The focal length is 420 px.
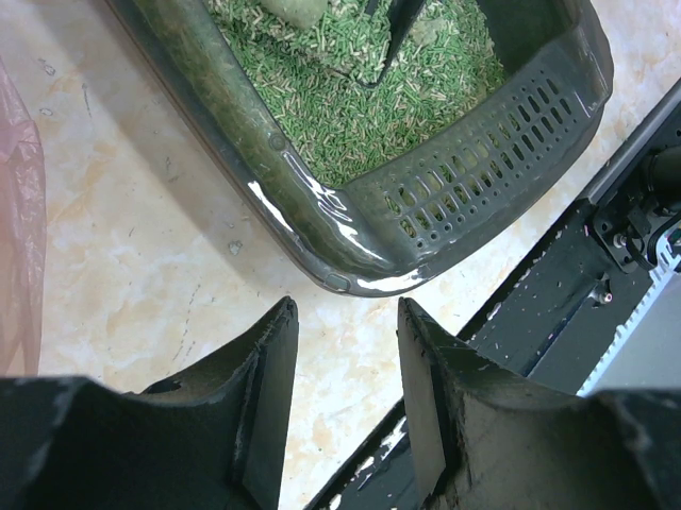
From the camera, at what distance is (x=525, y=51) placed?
0.304m

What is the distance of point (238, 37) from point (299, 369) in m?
0.208

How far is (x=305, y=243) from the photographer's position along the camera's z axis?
210mm

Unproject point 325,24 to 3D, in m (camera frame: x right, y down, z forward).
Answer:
(-0.011, -0.119, 0.212)

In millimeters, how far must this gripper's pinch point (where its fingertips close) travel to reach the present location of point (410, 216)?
97

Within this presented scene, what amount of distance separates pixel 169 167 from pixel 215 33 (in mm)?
102

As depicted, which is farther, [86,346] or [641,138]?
[641,138]

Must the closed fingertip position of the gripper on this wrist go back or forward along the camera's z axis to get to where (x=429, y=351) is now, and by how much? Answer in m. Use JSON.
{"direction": "back", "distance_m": 0.053}

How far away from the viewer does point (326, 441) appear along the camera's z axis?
0.951ft

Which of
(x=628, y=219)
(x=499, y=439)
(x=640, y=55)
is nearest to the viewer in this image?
(x=499, y=439)

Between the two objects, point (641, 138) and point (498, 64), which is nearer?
point (498, 64)

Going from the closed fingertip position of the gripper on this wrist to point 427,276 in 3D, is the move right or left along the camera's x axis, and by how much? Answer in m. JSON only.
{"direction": "right", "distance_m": 0.046}

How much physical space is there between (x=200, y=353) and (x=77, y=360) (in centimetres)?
6.8

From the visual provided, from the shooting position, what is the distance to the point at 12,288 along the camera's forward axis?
8.95 inches

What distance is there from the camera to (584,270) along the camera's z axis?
1.212 feet

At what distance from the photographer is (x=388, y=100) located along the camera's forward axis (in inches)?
10.88

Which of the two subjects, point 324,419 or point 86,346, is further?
point 324,419

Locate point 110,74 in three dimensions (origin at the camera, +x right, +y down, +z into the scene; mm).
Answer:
(-140, -108, 245)

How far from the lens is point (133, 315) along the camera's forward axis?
24.8cm

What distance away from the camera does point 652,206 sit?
0.385 meters

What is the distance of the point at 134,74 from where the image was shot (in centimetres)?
24.9

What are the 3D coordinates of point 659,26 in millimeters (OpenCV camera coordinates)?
(312, -229, 411)

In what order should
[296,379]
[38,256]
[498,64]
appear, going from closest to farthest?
[38,256] < [296,379] < [498,64]

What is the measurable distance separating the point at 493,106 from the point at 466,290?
14.2 centimetres

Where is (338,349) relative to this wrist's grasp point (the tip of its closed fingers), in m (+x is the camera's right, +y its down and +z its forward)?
(-0.006, 0.047, 0.144)

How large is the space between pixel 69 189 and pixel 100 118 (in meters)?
0.046
